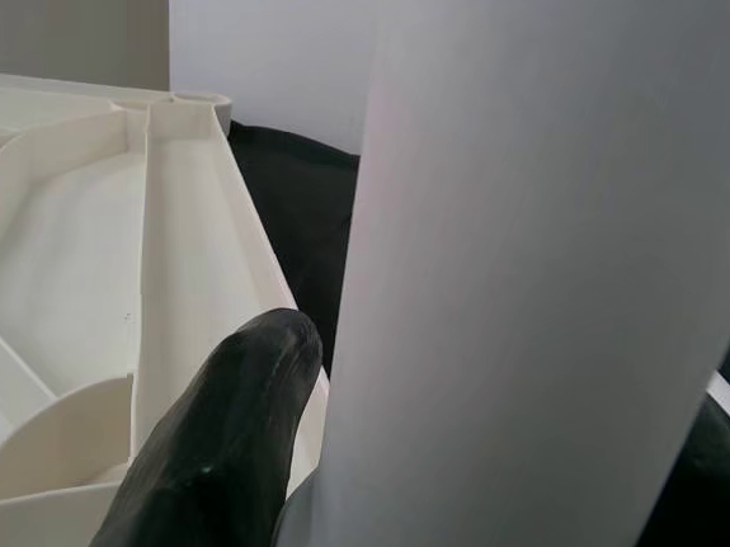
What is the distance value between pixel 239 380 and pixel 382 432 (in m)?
0.021

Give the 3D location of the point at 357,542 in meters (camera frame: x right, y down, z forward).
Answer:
(-0.001, 0.032, 0.061)

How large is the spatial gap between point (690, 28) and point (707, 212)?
0.058 feet

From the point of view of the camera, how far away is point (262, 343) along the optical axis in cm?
7.5

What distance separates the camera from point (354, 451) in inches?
2.39

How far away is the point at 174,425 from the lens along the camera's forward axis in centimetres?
6.3

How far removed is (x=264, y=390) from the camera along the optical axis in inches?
2.65

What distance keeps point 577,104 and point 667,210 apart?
0.046 ft

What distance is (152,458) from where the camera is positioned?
61 mm

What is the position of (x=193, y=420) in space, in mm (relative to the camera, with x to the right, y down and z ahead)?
(-21, 18, 63)

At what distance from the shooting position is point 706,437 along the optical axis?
0.199ft

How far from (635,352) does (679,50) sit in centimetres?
3.0

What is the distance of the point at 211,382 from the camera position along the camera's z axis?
6.7 cm

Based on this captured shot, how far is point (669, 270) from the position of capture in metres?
0.053

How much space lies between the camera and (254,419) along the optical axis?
2.50 inches

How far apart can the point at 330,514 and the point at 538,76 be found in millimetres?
55

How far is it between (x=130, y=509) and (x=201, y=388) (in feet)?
0.051

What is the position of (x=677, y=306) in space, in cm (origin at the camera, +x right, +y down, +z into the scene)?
(3.3, 0.4, 5.4)
